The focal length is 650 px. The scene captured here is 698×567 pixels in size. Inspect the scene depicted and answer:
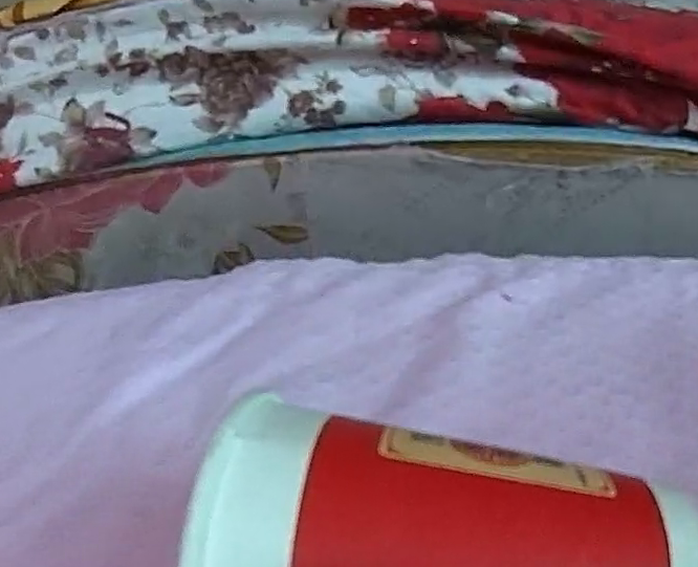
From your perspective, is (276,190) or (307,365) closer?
(307,365)

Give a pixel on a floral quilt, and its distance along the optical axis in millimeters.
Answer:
[362,75], 297 millimeters

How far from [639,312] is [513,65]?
0.14 metres

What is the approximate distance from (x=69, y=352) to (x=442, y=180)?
7.12 inches

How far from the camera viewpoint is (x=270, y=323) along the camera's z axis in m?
0.23

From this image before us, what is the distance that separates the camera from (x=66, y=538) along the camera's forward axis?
157 mm

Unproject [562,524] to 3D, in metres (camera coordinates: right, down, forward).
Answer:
(0.031, 0.035, 0.086)

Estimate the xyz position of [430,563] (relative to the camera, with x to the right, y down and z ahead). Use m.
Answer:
(0.011, 0.038, 0.081)

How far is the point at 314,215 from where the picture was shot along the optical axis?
312mm

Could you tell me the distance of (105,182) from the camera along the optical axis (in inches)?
12.07

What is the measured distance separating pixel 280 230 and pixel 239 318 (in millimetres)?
89

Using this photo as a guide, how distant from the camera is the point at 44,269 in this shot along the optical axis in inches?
12.91

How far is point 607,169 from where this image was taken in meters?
0.29

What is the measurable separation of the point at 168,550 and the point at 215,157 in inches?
7.88

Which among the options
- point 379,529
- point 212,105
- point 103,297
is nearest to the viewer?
point 379,529

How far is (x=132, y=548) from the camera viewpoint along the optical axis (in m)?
0.15

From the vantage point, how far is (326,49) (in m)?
0.30

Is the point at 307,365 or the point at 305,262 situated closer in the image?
the point at 307,365
